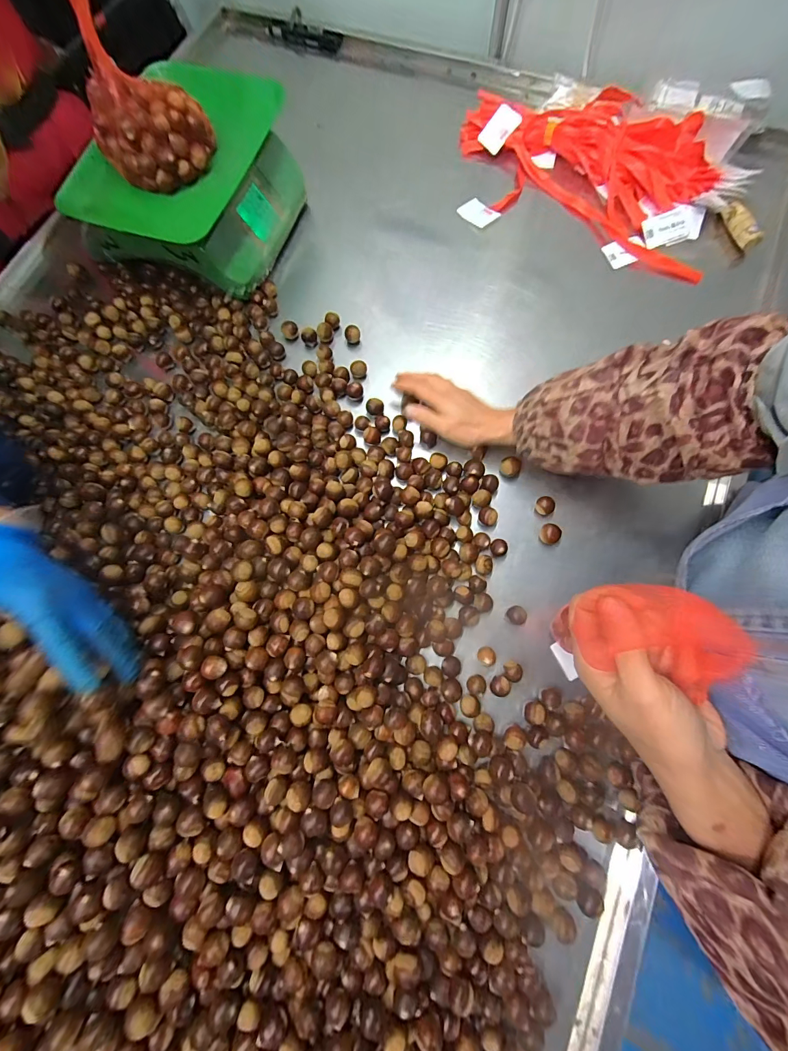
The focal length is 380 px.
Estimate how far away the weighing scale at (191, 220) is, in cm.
54.1
